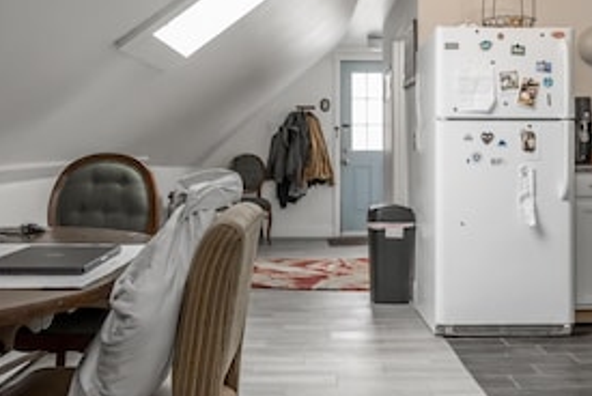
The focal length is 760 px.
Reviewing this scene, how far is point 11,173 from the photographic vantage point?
10.5 feet

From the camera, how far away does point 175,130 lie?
17.6 ft

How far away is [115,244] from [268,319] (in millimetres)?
2605

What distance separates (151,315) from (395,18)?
17.3 ft

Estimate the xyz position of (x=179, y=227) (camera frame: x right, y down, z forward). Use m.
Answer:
(-0.20, 0.05, 1.26)

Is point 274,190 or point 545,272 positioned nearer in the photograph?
point 545,272

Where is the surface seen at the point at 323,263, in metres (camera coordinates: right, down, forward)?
(0.21, 0.56, 6.61)

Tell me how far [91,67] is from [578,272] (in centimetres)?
294

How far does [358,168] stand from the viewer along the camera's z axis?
28.6ft

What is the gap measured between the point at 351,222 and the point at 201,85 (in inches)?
171

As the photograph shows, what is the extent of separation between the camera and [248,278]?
1.46 metres

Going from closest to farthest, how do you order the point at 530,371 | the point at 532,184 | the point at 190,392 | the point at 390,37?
the point at 190,392
the point at 530,371
the point at 532,184
the point at 390,37

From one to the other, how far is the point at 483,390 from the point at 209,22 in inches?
85.3

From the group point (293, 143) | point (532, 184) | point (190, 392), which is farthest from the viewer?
point (293, 143)

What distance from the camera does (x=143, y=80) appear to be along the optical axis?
3529 millimetres

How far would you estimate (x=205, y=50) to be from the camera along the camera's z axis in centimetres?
402

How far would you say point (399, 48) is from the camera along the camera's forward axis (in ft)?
18.0

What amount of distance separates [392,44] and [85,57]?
144 inches

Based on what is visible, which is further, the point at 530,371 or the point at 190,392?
the point at 530,371

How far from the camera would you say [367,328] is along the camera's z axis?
422cm

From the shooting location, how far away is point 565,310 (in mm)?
4183

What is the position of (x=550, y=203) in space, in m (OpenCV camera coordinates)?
(1.26, 0.03, 4.15)

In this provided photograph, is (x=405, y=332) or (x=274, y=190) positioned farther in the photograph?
(x=274, y=190)
